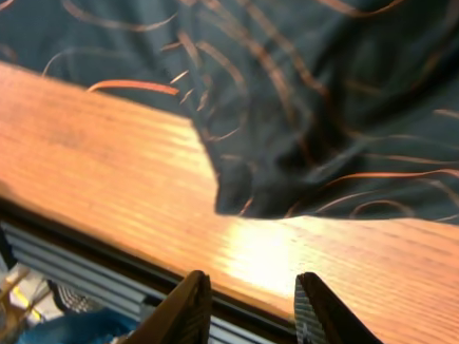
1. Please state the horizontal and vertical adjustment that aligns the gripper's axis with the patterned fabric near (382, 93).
Right 4.9 cm, then up 4.2 cm.
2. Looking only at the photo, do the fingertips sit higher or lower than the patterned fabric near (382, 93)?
Lower.
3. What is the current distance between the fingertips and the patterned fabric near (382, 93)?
Around 8.6 cm.
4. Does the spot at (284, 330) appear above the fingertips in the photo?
No.
